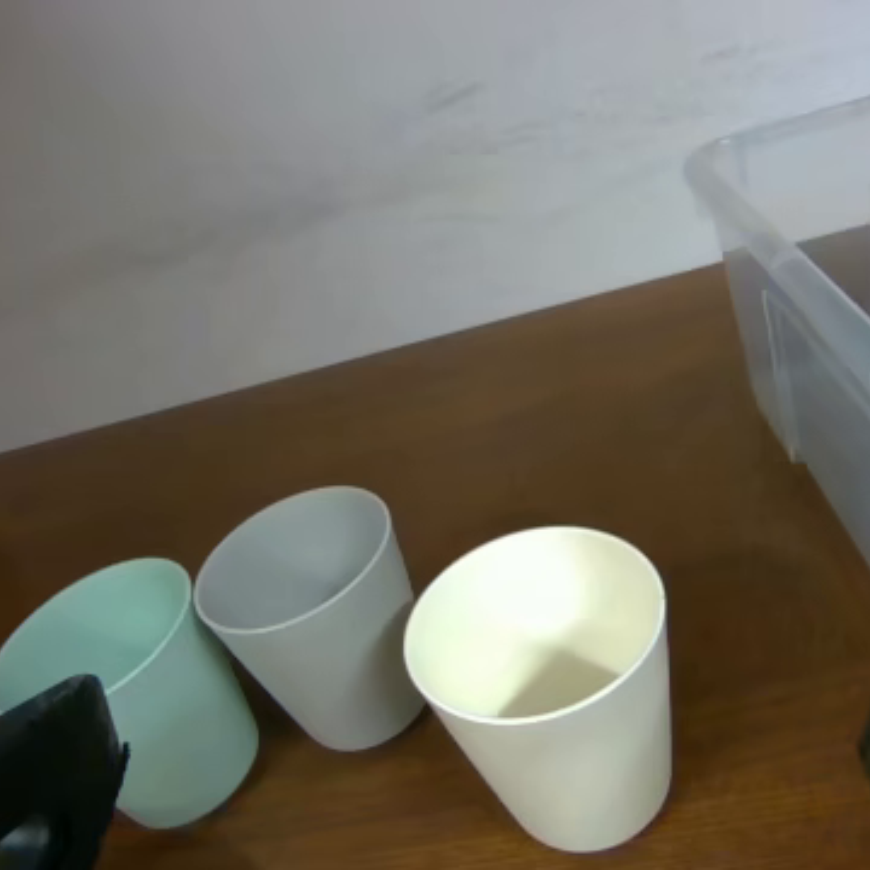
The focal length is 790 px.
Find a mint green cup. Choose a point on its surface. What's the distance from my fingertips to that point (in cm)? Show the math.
Where the fingertips would meet: at (493, 715), depth ~ 9.5 cm
Mint green cup: at (114, 629), depth ~ 32.2 cm
Ahead = object depth - fingertip depth = 32.2 - 9.5 = 22.7 cm
Right of the fingertips ~ -15.9 cm
Down from the fingertips ~ 4.6 cm
Total distance = sqrt(ahead**2 + right**2 + down**2) = sqrt(22.7**2 + (-15.9)**2 + 4.6**2) = 28.1 cm
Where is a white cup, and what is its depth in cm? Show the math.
Pixel: (537, 653)
Edge pixels: (480, 550), (661, 801)
Apparent size = sqrt((661 - 480)**2 + (801 - 550)**2) = 309 px
Real size ~ 9.8 cm
Distance from the camera = focal length * real size / apparent size = 790 * 9.8 / 309 = 25.1 cm
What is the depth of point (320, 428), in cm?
56.1
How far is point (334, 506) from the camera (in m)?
0.319
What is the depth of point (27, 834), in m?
0.080
